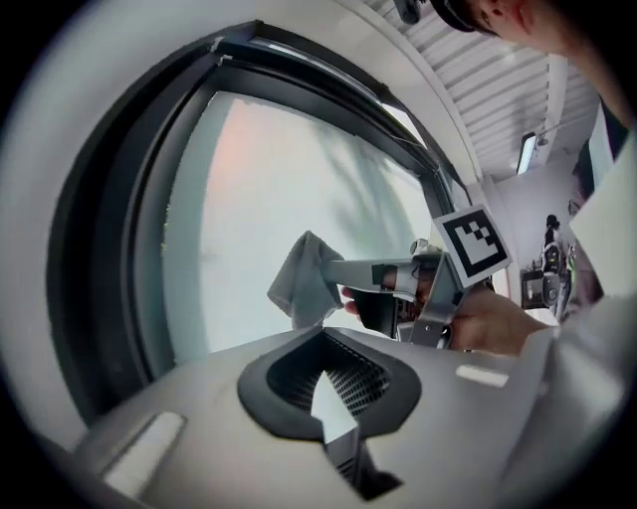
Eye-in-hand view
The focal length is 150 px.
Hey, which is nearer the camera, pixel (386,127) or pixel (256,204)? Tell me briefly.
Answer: Pixel (256,204), I think.
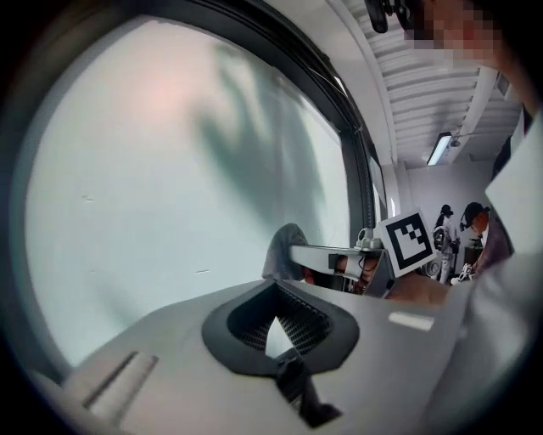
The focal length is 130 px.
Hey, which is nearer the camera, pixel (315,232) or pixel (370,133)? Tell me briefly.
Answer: Pixel (315,232), I think.
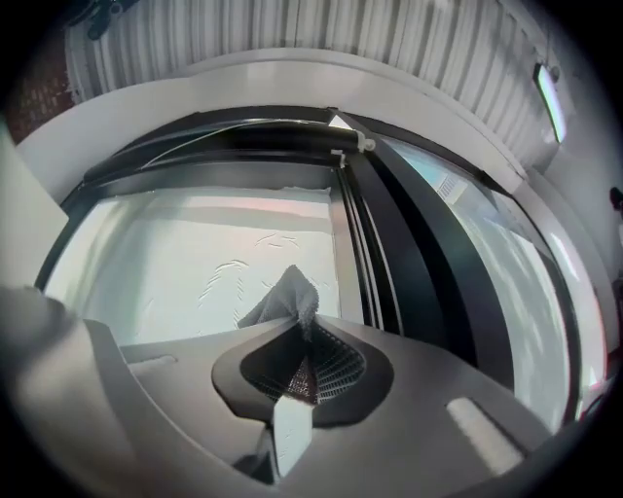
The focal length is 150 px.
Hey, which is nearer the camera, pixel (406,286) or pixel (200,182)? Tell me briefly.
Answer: Pixel (406,286), I think.
